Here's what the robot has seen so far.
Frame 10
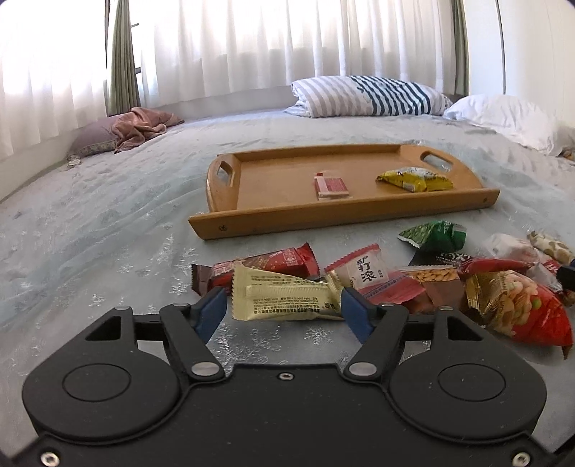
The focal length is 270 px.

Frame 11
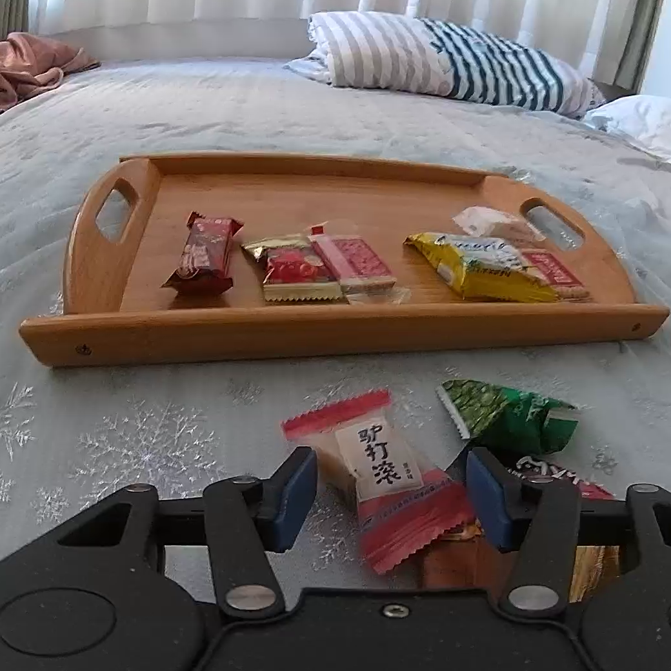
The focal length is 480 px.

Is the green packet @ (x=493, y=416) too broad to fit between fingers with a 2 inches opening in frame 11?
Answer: No
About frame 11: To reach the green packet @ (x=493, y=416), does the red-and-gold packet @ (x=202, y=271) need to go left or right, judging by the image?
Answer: right
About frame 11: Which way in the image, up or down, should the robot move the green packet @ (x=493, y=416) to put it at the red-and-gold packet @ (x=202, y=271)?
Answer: up
